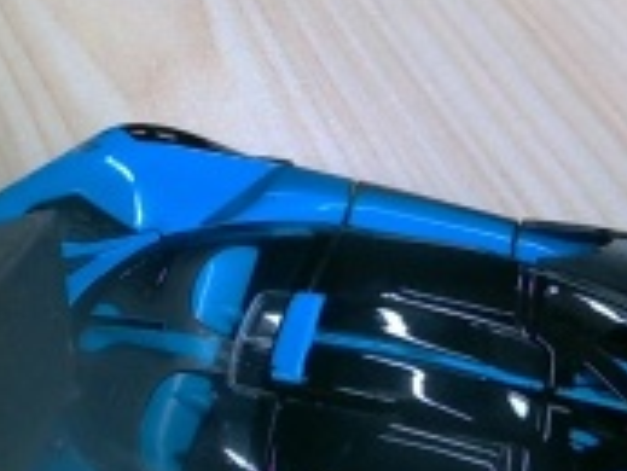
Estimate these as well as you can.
Query: I need to know if the spot at pixel [516, 182] is closer than 7 cm to the camera.
Result: No
Query: I need to know if the spot at pixel [59, 411] is closer than 10 cm to the camera.
Result: Yes
Query: I need to know if the spot at pixel [541, 266] is closer than 30 cm to the camera.
Result: Yes
Query: I need to know if the spot at pixel [56, 168] is closer than 7.2 cm to the camera.
Result: No
Query: I need to know if the spot at pixel [259, 230] is closer than 30 cm to the camera.
Result: Yes
Query: I need to know if the spot at pixel [360, 38] is closer than 24 cm to the camera.
Result: Yes
Query: Looking at this photo, what's the depth of the spot at pixel [505, 59] in centimetres? No need to be exact.
Result: 16 cm
